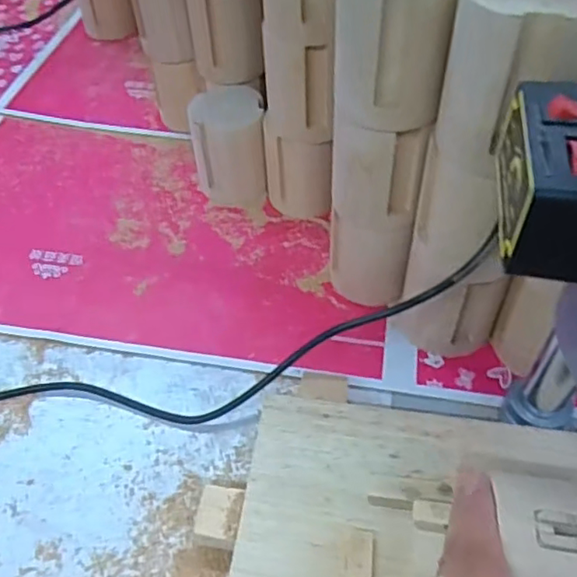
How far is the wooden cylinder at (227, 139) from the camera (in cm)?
63.2
